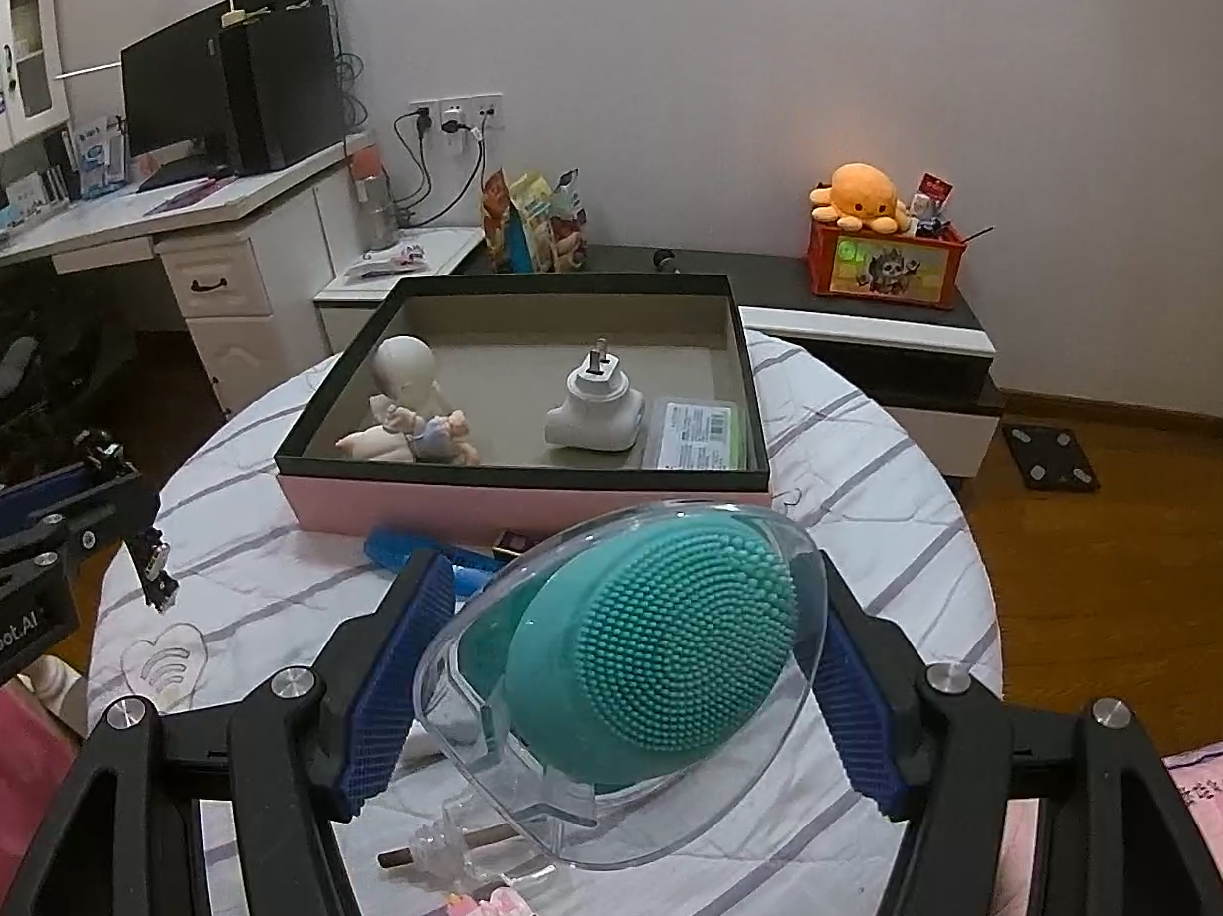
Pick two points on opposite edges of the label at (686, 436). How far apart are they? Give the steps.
Actual span ≈ 4.1 cm
Edge pixels: (660, 435), (731, 438)
Span in pixels = sqrt((731 - 660)^2 + (438 - 435)^2) = 71 px
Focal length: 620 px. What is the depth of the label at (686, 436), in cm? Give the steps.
Distance from the camera = focal length * actual span / span in pixels = 620 * 4.1 / 71 = 35.8 cm
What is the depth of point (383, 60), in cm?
126.0
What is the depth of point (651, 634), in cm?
8.2
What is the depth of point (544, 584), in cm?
8.8
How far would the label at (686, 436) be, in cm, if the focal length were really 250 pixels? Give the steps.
Distance from the camera = focal length * actual span / span in pixels = 250 * 4.1 / 71 = 14.4 cm
